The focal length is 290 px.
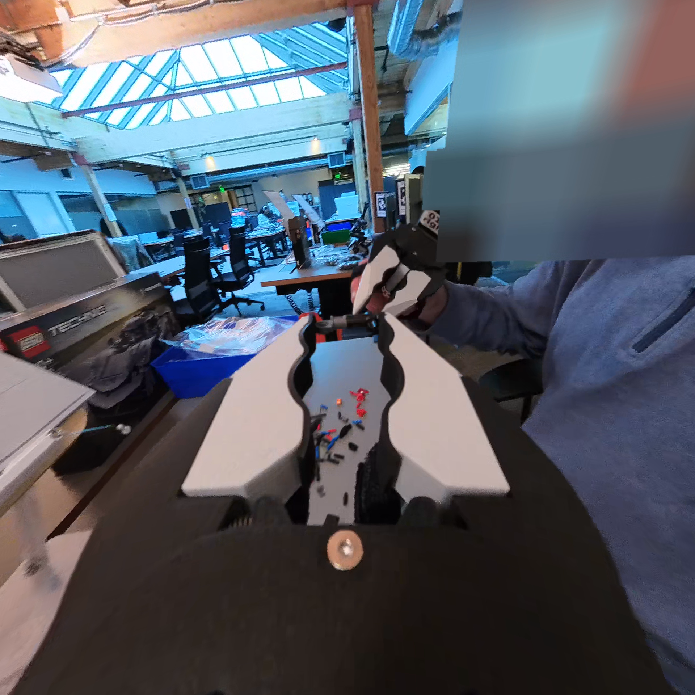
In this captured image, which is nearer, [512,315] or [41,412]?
[41,412]

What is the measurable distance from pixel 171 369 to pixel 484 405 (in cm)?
67.6

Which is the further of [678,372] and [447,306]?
[447,306]

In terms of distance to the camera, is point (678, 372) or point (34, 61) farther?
point (34, 61)

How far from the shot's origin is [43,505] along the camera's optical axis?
1.459 feet

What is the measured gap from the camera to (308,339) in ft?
0.391

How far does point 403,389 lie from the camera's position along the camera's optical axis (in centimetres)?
8.9

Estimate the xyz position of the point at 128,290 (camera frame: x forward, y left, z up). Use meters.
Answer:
(0.618, 0.464, 0.121)

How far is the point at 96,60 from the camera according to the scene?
10.877 ft

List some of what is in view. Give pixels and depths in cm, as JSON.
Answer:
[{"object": "box", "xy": [86, 331], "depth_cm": 50.9}, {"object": "table", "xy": [338, 361], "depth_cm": 73.4}]

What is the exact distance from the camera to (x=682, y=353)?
0.787ft

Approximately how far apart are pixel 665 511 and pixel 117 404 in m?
0.761

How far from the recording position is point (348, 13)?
3113 mm

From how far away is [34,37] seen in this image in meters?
3.155

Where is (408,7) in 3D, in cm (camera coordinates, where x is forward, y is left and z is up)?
(268.6, -55.8, 313.3)

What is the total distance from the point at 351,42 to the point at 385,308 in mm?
5688

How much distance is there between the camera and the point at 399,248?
342 millimetres

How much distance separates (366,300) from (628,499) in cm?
28.9
